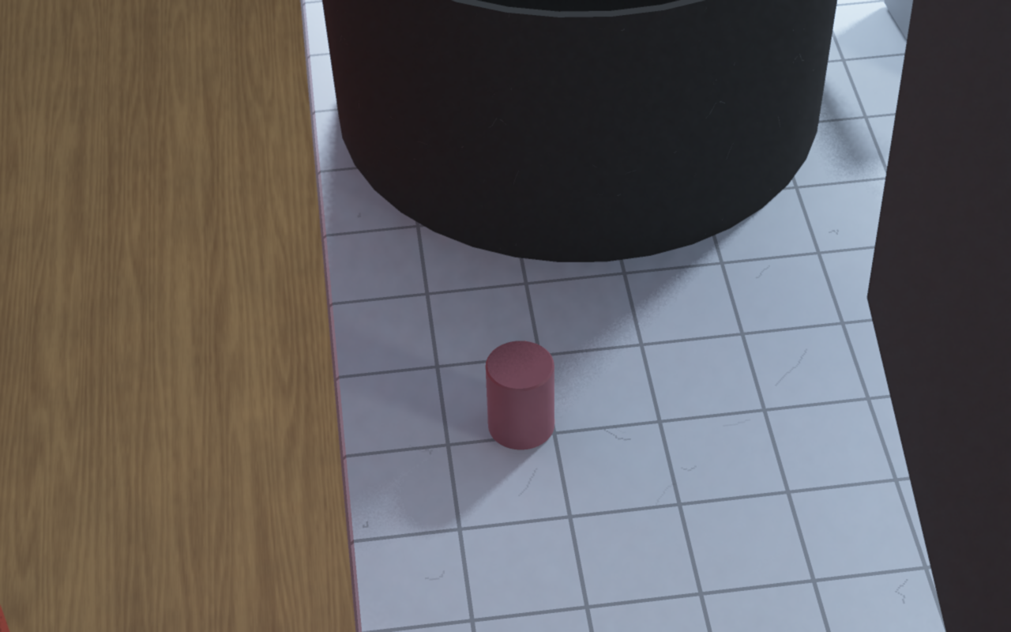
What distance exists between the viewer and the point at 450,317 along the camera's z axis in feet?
2.331

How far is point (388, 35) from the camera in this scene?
684mm

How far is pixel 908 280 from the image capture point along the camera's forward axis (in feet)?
1.789

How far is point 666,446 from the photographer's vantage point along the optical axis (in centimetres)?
66.6

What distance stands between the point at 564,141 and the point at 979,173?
240mm

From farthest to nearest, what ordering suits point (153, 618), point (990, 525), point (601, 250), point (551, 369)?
point (153, 618)
point (601, 250)
point (551, 369)
point (990, 525)

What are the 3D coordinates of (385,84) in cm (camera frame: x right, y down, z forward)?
(-4.3, -8.3, 70.4)

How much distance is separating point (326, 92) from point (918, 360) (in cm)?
33.8

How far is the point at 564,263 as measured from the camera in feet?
2.390

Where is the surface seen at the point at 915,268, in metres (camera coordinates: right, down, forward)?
(0.111, -0.013, 0.537)

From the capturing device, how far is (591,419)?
2.215ft

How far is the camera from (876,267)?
58.9 centimetres

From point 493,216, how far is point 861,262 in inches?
5.37

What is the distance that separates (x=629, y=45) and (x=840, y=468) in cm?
15.8

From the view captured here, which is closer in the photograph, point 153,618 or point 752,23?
point 752,23

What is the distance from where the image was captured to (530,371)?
0.649 meters

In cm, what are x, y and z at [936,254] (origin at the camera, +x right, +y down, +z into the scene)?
(11.2, -1.6, 51.1)

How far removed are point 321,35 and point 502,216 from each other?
156mm

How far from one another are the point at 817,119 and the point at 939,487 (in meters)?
0.274

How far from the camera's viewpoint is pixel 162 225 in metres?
1.794

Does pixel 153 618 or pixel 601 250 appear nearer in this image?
pixel 601 250

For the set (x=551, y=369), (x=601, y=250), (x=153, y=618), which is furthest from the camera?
(x=153, y=618)
